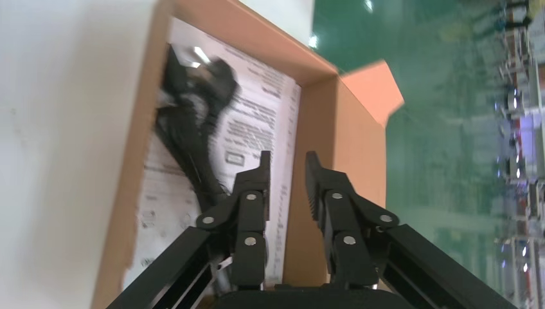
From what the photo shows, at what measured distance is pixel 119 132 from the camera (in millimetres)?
186

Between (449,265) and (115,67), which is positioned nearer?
(449,265)

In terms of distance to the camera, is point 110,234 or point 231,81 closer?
point 110,234

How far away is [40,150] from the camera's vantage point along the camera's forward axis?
15.6cm

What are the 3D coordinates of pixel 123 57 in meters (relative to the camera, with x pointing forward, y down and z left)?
(0.189, -0.068, 0.102)

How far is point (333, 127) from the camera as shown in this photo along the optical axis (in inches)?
10.36

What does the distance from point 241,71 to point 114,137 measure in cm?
11.5

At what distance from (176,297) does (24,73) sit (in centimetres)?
15.8

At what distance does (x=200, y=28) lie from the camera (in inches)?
8.70

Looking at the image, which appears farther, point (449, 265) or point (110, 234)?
point (110, 234)

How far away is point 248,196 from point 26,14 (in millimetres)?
163

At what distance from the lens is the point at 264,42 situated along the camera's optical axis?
23.4 cm

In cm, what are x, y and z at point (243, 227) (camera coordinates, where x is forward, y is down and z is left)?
(9.0, 2.2, 1.0)

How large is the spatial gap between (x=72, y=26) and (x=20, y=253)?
0.436 ft

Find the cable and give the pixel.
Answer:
(192, 109)

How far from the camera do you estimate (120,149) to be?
0.610ft

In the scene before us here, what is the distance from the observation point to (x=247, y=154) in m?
0.240

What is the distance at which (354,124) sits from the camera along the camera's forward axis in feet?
0.995
